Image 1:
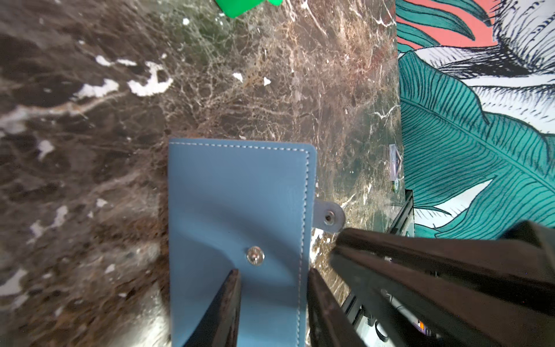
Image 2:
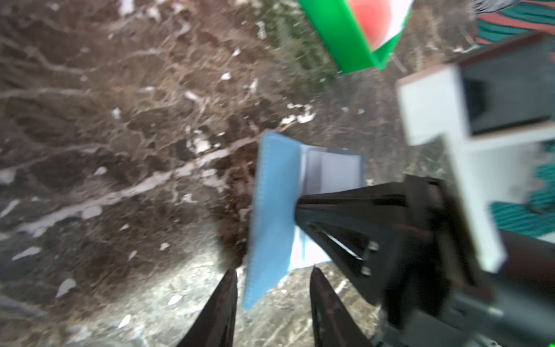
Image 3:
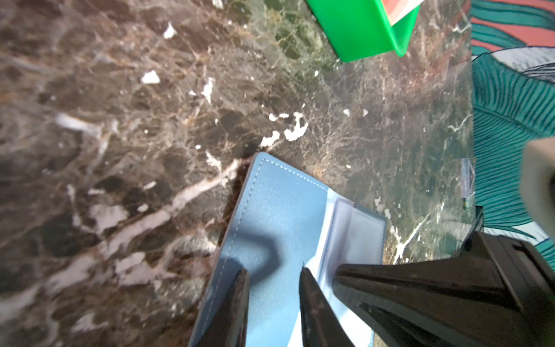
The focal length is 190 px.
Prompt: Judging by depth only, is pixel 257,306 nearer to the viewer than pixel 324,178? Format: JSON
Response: {"value": true}

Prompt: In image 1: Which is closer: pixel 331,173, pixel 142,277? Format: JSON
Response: {"value": "pixel 142,277"}

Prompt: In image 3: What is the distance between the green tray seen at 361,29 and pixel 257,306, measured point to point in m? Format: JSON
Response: {"value_m": 0.158}

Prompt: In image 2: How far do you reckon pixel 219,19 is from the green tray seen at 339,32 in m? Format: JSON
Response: {"value_m": 0.104}

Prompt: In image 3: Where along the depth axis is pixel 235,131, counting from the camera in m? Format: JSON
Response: {"value_m": 0.095}

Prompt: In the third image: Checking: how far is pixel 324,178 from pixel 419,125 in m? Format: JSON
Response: {"value_m": 0.192}

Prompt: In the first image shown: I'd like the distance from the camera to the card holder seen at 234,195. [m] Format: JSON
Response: {"value_m": 0.087}

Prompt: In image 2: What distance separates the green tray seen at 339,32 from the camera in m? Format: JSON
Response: {"value_m": 0.171}

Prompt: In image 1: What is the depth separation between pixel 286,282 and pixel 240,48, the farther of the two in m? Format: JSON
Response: {"value_m": 0.048}

